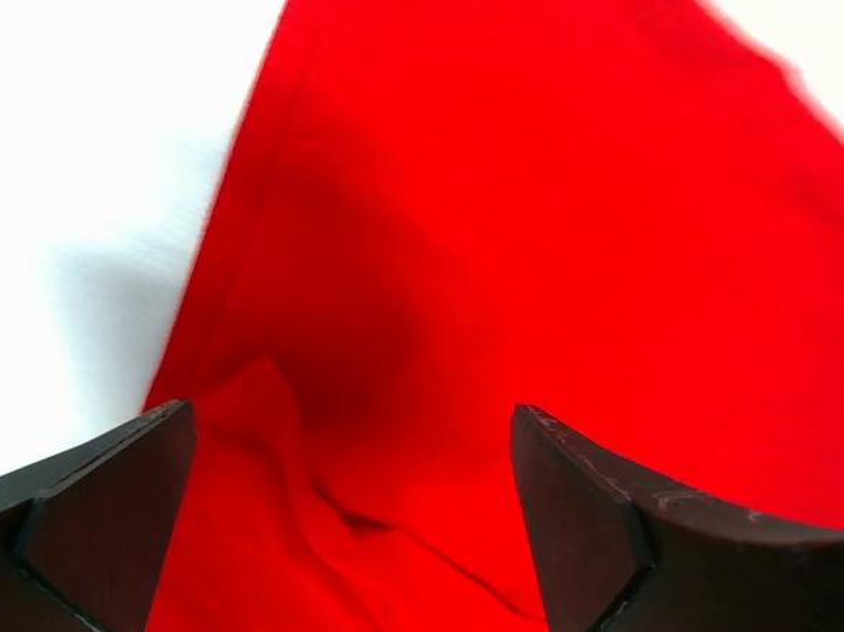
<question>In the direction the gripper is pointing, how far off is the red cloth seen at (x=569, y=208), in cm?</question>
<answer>8.0</answer>
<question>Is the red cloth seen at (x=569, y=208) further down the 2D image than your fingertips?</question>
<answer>no</answer>
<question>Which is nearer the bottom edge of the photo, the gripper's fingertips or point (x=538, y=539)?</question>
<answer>point (x=538, y=539)</answer>
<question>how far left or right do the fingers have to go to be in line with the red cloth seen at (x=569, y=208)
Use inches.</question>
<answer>right 2.9</answer>
